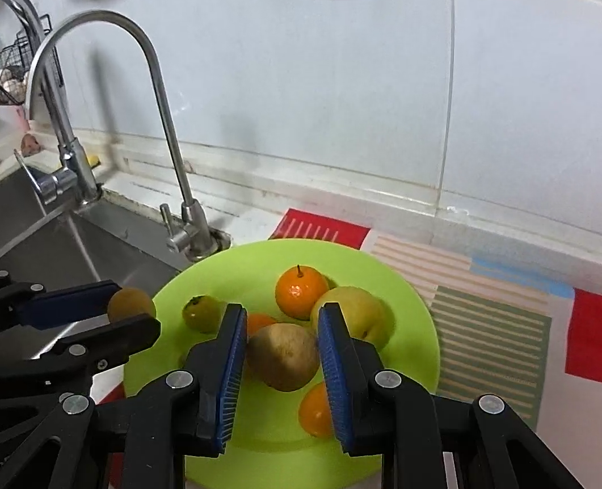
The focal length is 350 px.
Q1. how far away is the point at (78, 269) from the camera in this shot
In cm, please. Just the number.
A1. 36.9

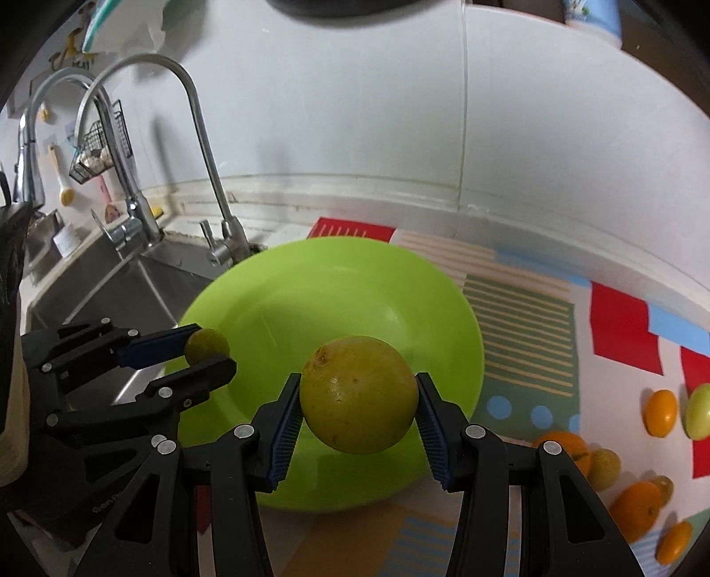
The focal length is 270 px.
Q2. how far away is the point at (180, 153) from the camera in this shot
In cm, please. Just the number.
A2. 34.1

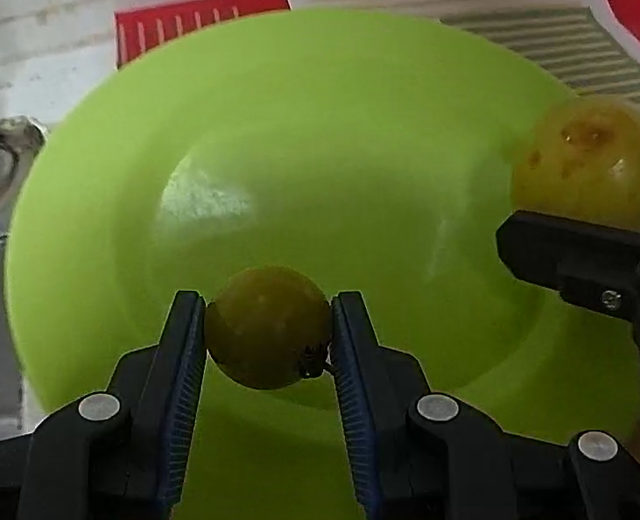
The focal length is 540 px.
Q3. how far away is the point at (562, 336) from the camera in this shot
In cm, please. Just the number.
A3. 14.8

